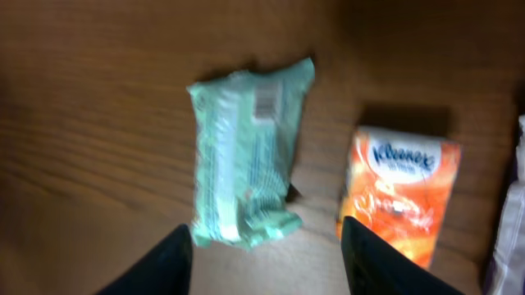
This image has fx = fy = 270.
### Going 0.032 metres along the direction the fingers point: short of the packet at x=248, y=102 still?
yes

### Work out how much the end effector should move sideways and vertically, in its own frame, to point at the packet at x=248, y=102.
0.006 metres left and 0.032 metres up

